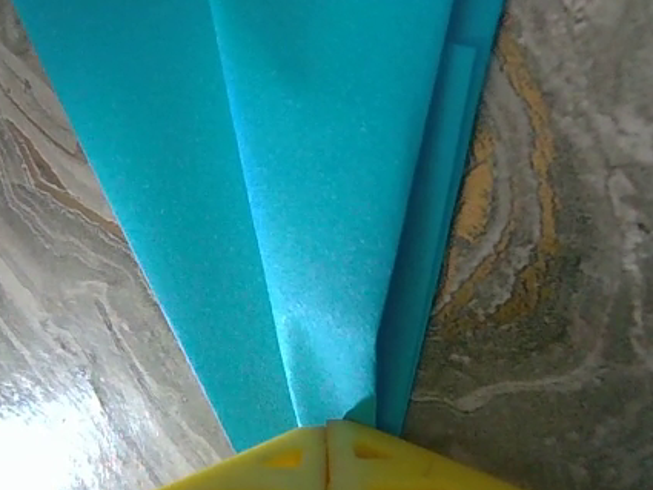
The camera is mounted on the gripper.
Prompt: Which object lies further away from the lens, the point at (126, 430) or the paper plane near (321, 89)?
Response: the point at (126, 430)

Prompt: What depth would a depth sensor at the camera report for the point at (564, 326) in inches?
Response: 2.8 inches

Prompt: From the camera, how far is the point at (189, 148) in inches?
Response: 3.8 inches

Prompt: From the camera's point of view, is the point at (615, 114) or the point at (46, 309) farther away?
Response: the point at (46, 309)

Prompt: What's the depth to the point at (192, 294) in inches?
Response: 4.1 inches

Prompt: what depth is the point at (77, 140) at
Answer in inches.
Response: 4.5 inches

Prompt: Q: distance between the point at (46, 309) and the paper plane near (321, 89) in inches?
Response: 3.5 inches

